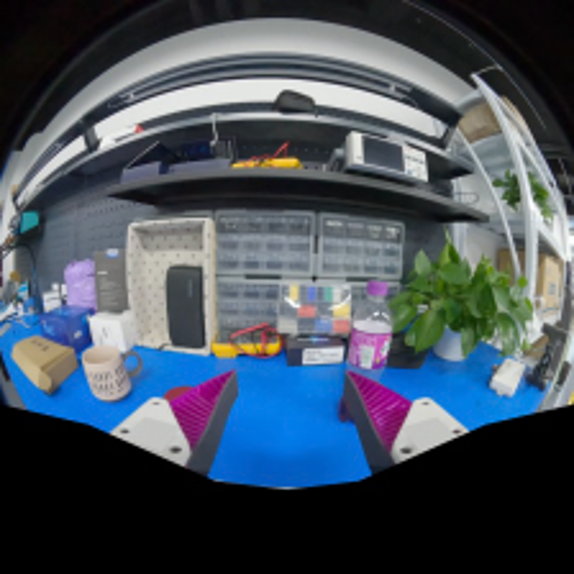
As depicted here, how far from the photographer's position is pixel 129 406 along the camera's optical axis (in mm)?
286

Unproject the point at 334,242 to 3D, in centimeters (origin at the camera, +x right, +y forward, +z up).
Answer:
(12.9, 60.3, 12.2)

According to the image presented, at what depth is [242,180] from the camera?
1.578 feet

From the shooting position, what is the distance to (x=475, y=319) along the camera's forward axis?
36.5cm

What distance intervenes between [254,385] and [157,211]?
0.72 meters

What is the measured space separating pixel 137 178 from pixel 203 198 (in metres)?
0.27

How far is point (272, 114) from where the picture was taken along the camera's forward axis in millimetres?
495

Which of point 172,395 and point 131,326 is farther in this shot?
point 131,326

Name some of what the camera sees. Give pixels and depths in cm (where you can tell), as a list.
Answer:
- small clear box [321, 319]
- dark shelf [283, 185]: 53.7 cm
- brown box [42, 365]
- white cup [106, 375]
- microwave [380, 155]: 40.2 cm
- blue box [62, 326]

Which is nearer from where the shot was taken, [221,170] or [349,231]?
[221,170]

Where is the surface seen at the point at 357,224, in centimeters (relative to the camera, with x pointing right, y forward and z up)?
(19.7, 59.6, 17.5)

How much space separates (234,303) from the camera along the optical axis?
2.040 feet

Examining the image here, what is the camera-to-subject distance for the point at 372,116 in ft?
2.21

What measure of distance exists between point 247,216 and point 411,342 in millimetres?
514

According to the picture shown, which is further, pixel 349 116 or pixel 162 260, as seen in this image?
pixel 349 116

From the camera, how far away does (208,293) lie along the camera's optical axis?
0.52m

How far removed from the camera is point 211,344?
53.9 centimetres

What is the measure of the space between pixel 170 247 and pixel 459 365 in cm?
88.0
